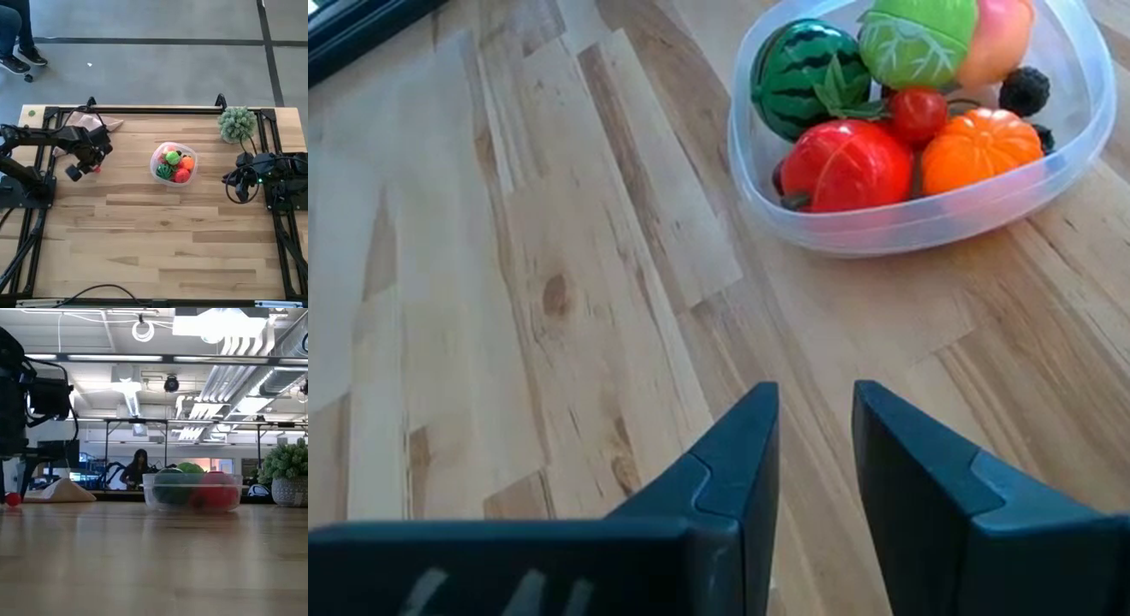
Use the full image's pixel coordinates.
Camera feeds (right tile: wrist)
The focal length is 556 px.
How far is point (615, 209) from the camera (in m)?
0.357
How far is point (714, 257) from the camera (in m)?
0.312
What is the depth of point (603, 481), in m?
0.275
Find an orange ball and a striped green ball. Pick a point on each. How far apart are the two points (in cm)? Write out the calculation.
Orange ball: pixel (980, 149), depth ≈ 25.5 cm
Striped green ball: pixel (808, 72), depth ≈ 27.6 cm
Offset in the image plane ≈ 8.9 cm
Depth offset = 27.6 - 25.5 = 2.1 cm
Distance = √(offset in the image plane² + depth offset²) = √(8.9² + 2.1²) = 9.1 cm
